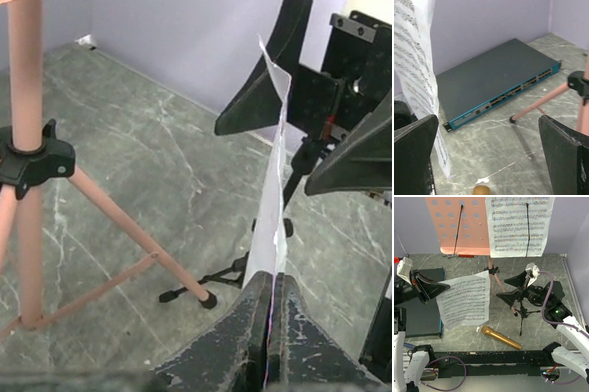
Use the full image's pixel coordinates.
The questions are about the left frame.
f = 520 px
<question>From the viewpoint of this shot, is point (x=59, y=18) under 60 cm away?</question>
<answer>No.</answer>
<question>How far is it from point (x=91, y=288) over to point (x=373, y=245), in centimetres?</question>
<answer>43.8</answer>
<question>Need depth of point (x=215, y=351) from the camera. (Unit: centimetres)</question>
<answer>8.8</answer>
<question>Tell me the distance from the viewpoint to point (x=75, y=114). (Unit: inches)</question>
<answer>35.2</answer>
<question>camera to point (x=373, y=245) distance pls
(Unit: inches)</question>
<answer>31.8</answer>
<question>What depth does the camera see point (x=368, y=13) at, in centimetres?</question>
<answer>37.5</answer>
